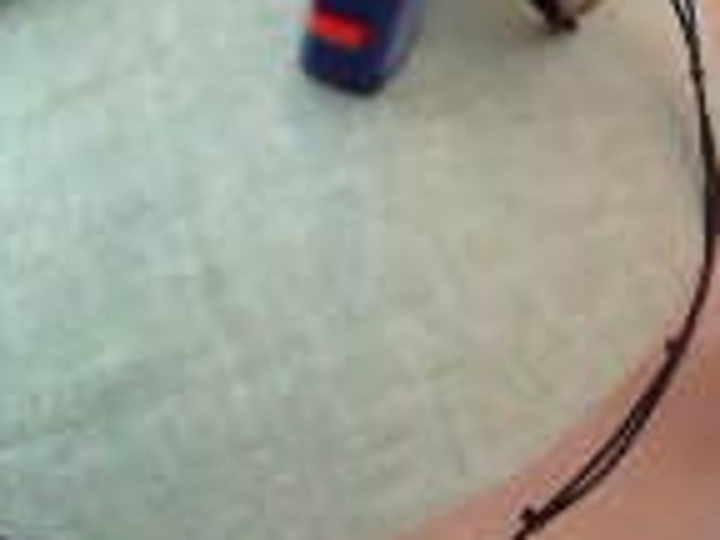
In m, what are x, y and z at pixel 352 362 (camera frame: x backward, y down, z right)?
(-0.133, 0.030, -0.002)

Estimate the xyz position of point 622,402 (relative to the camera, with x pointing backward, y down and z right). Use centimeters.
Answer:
(-14.8, 6.0, 11.1)

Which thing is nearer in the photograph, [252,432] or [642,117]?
[252,432]

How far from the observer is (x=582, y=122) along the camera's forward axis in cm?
16.2

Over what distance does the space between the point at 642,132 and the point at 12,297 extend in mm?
286

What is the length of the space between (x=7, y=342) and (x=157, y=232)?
0.074m

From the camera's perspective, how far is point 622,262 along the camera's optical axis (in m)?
0.156

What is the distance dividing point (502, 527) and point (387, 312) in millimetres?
98

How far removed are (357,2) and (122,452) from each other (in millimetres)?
166

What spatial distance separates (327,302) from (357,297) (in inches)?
0.40

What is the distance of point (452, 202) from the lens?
147mm

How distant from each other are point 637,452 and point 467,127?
16.8 cm

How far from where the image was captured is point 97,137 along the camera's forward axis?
0.129 meters

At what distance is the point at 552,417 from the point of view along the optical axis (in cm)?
14.2

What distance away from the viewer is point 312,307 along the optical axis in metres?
0.133

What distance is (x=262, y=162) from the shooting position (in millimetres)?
138

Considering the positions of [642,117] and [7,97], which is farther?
[642,117]

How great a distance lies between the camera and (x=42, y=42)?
12.9 centimetres

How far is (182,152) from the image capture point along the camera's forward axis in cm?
13.4

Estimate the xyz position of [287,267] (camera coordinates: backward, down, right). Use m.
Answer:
(-0.134, -0.001, -0.024)
